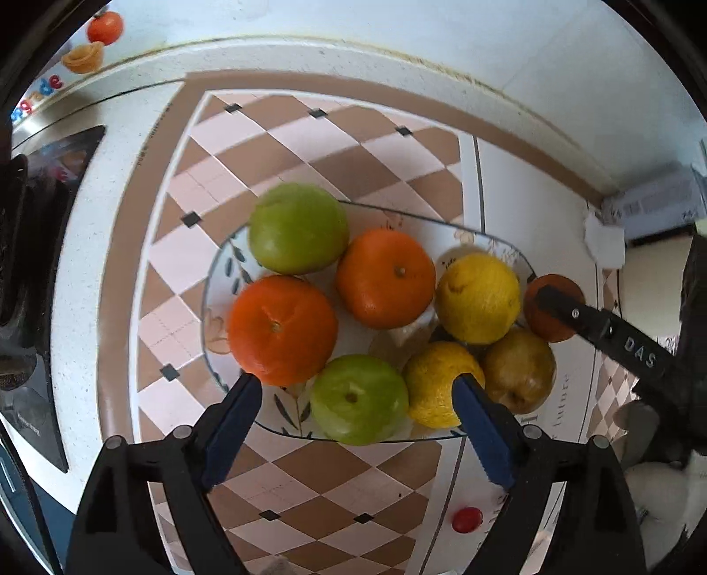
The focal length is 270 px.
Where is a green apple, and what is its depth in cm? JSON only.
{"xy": [359, 396], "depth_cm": 12.8}
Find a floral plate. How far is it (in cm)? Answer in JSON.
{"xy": [286, 412], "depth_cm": 16.3}
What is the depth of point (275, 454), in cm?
17.6
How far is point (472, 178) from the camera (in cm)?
22.8
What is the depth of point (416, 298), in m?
0.152
